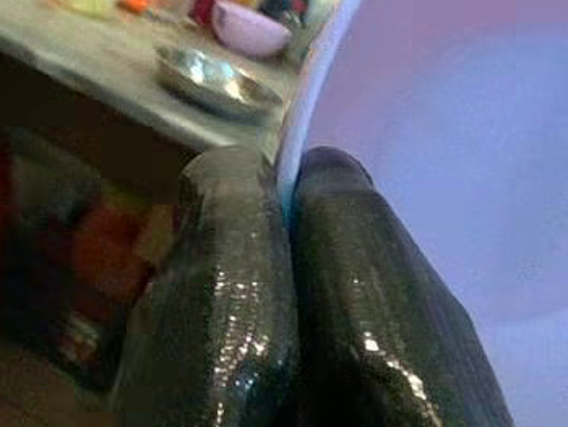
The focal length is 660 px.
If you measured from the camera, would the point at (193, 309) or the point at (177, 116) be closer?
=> the point at (193, 309)
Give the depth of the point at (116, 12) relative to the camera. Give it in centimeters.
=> 95.5 cm
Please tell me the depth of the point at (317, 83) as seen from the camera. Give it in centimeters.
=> 8.6 cm
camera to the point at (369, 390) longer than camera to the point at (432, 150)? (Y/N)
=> N
